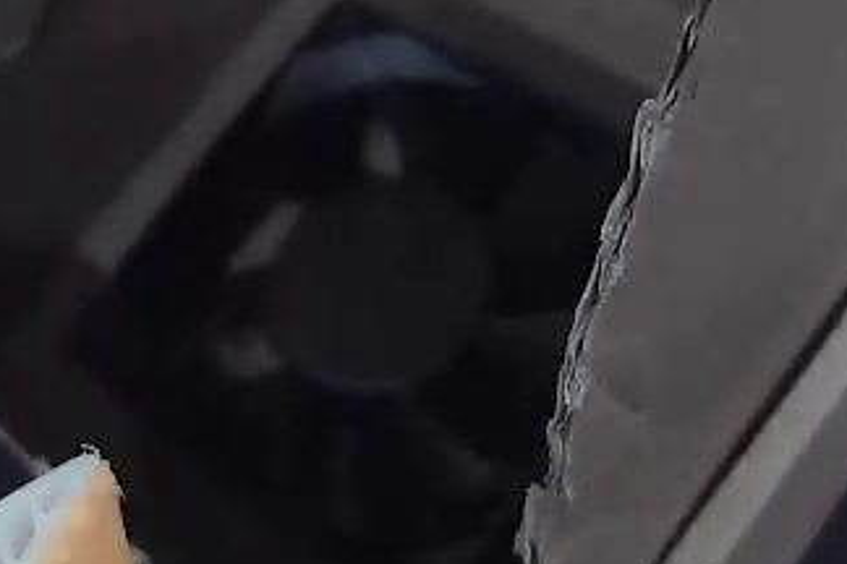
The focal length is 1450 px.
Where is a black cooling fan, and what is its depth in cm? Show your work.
Pixel: (343, 312)
Edges: (272, 509), (501, 84)
Size in the image = sqrt((501 - 272)^2 + (509 - 84)^2) = 483 px
Actual size: about 9.6 cm
Depth = focal length * actual size / size in the image = 1450 * 9.6 / 483 = 28.8 cm
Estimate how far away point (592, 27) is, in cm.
28.7
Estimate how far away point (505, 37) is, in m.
0.309
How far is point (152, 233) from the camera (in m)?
0.279
